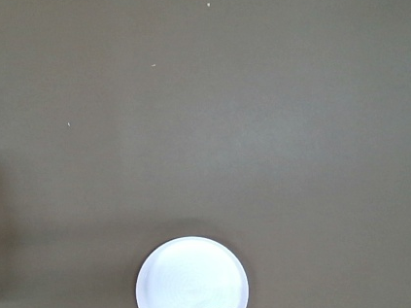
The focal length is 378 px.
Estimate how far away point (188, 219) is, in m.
0.622
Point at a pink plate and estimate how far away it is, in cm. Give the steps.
Position in the image: (181, 281)
Edges: (135, 291), (248, 291)
Apparent size = 248 - 135 = 113 px
Physical size ~ 18.6 cm
Depth = focal length * physical size / apparent size = 378 * 18.6 / 113 = 62.2 cm
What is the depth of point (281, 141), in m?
0.608
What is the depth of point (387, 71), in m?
0.596
